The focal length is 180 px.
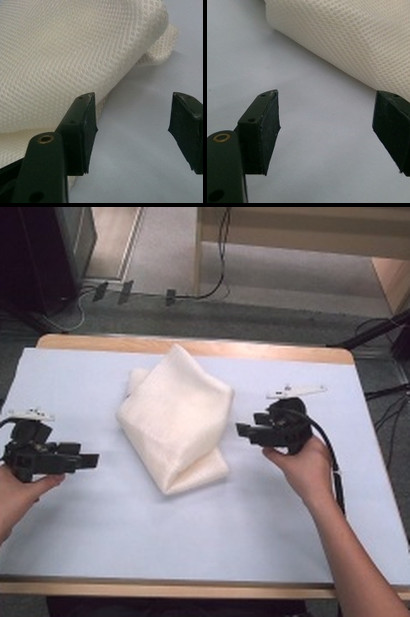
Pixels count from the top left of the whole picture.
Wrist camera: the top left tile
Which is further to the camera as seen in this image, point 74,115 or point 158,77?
point 158,77

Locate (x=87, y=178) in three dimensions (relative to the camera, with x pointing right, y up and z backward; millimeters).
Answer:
(-12, -71, -173)

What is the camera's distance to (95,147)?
0.186m

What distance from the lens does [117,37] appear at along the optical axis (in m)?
0.155

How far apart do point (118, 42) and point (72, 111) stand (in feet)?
0.290

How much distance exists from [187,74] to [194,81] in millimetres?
12

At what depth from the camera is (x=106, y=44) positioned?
0.522 ft

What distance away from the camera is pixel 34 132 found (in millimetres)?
193

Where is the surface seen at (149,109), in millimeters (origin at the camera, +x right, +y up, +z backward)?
(51, -9, -190)

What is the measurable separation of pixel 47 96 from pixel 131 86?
0.093 metres

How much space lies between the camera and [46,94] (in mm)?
166

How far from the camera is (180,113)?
0.085m

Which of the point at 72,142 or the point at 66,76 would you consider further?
the point at 66,76

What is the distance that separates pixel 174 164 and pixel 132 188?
0.043m

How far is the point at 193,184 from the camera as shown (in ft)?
0.474

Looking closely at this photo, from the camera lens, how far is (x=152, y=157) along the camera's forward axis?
16.5cm

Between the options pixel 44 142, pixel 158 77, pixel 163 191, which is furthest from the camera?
pixel 158 77

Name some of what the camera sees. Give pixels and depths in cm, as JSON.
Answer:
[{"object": "cloth", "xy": [50, 68], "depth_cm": 16.9}]
